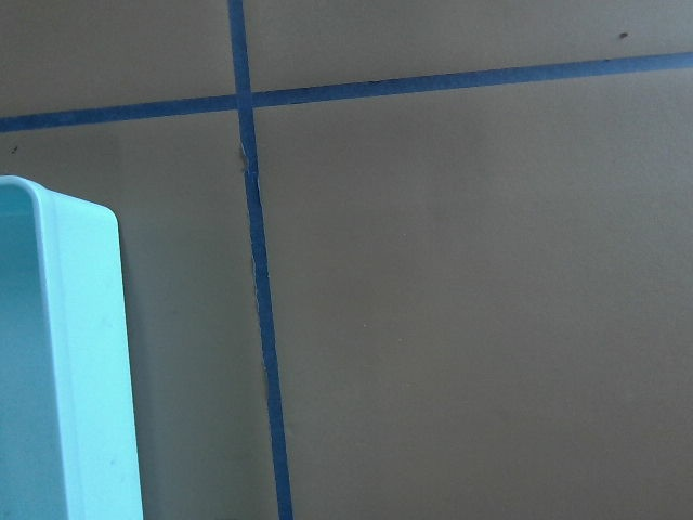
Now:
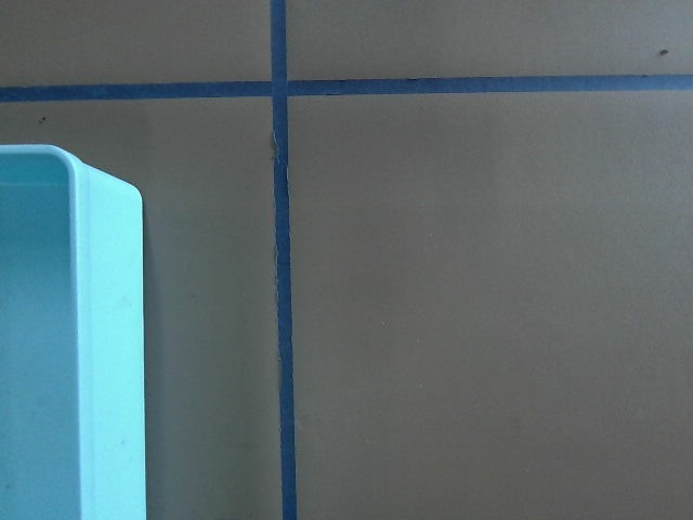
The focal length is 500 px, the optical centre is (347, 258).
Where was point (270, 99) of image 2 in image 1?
[235, 112]
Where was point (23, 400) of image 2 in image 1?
[15, 427]
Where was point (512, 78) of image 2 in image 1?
[474, 73]
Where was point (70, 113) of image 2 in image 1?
[41, 141]
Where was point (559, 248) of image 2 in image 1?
[534, 238]
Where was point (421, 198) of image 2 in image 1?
[393, 199]
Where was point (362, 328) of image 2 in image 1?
[344, 332]
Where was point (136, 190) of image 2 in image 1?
[110, 211]
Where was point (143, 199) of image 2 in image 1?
[118, 220]
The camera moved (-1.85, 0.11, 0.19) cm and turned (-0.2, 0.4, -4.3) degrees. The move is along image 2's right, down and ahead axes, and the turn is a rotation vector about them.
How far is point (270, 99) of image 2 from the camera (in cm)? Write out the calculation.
Same point in image 1: (235, 112)
Lens distortion: small
With the camera's turn undone = (235, 112) rotated by (0.2, -0.4, 4.3) degrees = (243, 102)
Disparity in x = 243 - 270 = -27 px
Pixels from centre = 243 - 347 = -104 px
Depth = (focal length * move right - pixels from centre * move ahead) / disparity = (500 * (-1.85) - (-104) * 0.19) / (-27) = (-925 - (-19.76)) / (-27) = -905.24 / (-27) = 33.5 cm
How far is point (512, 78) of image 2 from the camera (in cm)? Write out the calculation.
Same point in image 1: (474, 73)
Lens distortion: small
With the camera's turn undone = (474, 73) rotated by (0.2, -0.4, 4.3) degrees = (484, 81)
Disparity in x = 484 - 512 = -28 px
Pixels from centre = 484 - 347 = 137 px
Depth = (focal length * move right - pixels from centre * move ahead) / disparity = (500 * (-1.85) - 137 * 0.19) / (-28) = (-925 - 26.03) / (-28) = -951.03 / (-28) = 34.0 cm
